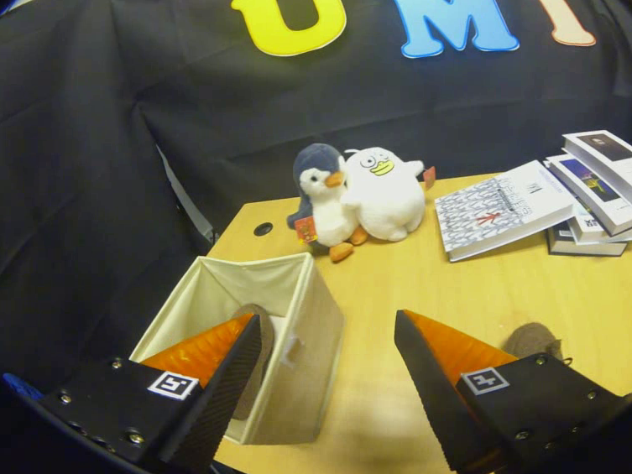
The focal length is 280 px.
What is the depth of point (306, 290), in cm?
27.6
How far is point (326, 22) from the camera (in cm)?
58.1
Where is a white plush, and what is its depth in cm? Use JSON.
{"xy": [384, 194], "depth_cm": 48.4}
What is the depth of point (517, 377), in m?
0.059
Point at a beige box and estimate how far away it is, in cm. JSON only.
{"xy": [280, 284], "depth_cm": 35.4}
